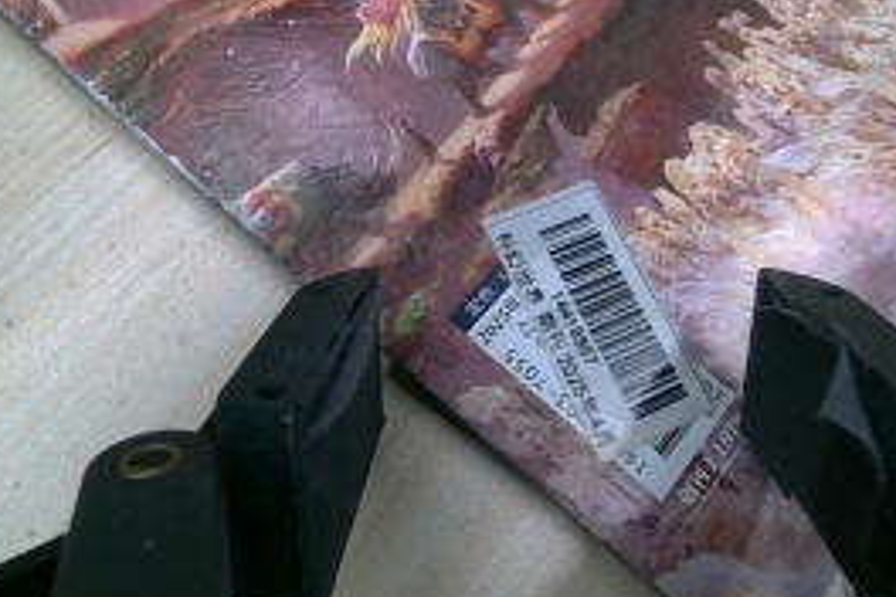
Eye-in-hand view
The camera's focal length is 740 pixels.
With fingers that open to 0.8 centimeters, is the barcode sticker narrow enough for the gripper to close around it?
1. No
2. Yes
1
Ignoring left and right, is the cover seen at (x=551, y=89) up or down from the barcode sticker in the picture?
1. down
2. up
2
